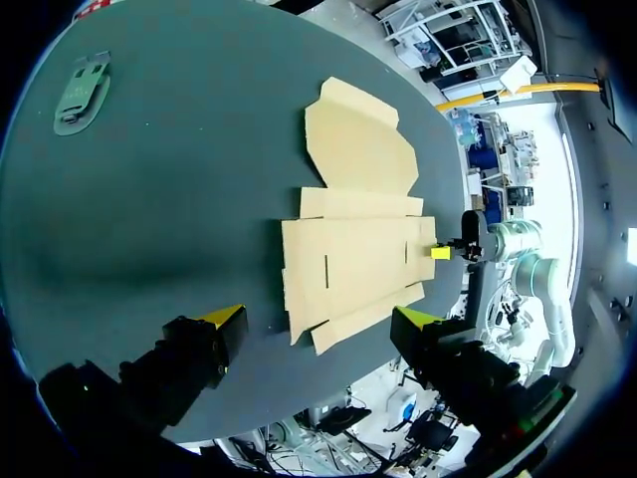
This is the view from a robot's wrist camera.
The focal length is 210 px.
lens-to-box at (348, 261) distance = 290 mm
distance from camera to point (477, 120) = 2841 mm
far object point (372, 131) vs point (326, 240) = point (372, 131)
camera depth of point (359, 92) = 305 mm
